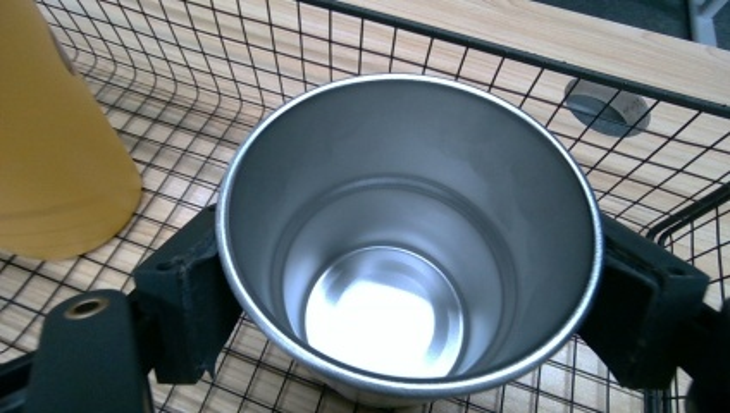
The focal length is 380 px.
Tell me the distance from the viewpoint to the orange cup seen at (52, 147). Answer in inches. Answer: around 4.5 in
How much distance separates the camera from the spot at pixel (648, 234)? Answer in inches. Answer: around 6.9 in
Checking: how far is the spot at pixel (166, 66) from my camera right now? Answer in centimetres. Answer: around 21.7 cm
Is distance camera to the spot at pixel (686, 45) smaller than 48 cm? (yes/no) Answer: yes
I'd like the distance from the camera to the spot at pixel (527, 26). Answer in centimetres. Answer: around 25.4 cm
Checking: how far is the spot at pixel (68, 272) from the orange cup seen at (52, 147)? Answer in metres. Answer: around 0.068 m
